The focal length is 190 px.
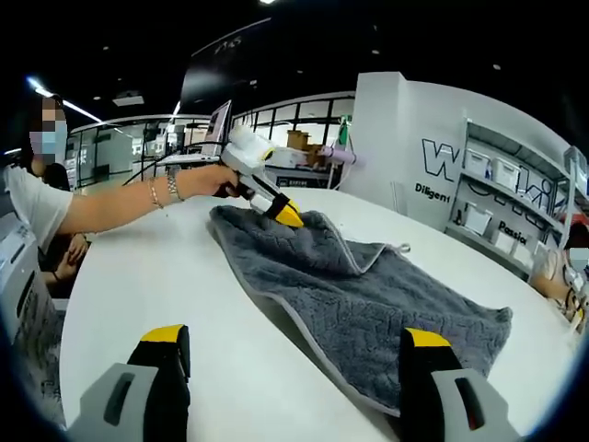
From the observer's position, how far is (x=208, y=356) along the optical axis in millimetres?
136

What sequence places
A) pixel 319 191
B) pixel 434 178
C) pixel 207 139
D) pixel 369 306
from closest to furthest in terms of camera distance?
pixel 369 306, pixel 207 139, pixel 319 191, pixel 434 178

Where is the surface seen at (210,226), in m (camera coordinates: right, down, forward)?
(-0.185, -0.021, 0.387)

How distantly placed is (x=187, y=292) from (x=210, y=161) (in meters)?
0.611

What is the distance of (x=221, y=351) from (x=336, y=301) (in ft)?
0.453

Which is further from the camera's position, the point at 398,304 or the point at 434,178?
the point at 434,178

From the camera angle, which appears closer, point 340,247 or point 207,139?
point 340,247

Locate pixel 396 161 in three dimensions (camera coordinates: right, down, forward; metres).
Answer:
(1.285, -0.968, 2.121)

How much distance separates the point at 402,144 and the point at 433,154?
1.445ft

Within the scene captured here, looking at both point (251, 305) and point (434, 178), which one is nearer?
point (251, 305)

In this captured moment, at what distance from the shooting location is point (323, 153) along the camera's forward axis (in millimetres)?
2311

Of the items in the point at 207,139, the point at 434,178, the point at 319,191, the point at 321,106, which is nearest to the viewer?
the point at 207,139

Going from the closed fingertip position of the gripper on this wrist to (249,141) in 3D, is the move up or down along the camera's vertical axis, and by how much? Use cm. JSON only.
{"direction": "up", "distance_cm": 21.4}

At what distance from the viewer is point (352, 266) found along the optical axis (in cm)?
29.1

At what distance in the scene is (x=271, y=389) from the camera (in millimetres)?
119

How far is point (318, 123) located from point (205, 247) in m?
3.701

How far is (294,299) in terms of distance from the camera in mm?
210

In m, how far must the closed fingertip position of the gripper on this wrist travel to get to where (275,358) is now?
0.067

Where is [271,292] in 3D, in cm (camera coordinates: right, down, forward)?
(-3.0, 6.6, 22.0)

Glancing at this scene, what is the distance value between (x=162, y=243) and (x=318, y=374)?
12.76 inches

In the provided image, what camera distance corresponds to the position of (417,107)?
1.697 m

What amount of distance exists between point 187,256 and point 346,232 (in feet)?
1.206

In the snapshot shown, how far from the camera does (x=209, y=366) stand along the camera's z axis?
126 mm

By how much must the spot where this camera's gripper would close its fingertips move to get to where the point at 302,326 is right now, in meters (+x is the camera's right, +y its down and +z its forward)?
(-0.006, 0.032, 0.047)

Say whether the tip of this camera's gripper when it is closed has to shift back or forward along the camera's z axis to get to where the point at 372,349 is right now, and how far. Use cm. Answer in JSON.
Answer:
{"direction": "forward", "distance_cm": 3.2}

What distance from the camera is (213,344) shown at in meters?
0.149

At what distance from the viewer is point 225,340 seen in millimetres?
158
